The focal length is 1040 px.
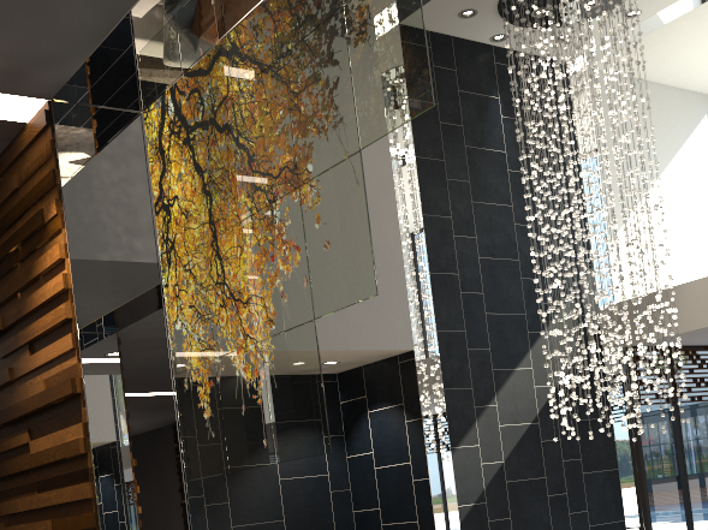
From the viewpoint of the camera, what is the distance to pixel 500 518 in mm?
9775

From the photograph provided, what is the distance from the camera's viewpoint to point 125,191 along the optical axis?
11.5 feet

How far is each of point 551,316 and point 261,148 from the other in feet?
21.6

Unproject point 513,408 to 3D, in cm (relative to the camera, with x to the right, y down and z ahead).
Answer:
(159, 141, 1022)

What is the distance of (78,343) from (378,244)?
6.56m

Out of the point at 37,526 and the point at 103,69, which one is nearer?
the point at 103,69

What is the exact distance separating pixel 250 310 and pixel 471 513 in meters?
5.42

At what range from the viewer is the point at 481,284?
10367mm

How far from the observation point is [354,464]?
10378mm

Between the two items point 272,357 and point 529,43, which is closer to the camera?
point 272,357

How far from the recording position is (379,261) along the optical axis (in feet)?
31.8

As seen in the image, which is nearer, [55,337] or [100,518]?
[100,518]

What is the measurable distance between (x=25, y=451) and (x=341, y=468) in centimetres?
697

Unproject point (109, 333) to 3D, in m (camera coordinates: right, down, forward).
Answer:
(-0.77, 0.22, 3.34)

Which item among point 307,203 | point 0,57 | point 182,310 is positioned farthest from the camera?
point 182,310

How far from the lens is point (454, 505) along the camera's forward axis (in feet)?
31.1

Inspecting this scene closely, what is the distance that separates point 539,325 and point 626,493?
210 centimetres

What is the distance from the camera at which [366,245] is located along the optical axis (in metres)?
4.14

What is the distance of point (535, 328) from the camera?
10.7 metres

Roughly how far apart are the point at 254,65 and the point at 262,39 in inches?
4.8

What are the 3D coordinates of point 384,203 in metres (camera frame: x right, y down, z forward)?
(0.28, -0.54, 9.90)

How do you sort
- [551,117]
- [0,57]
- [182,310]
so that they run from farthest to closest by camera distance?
[551,117] > [182,310] > [0,57]

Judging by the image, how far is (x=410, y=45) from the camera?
156 inches
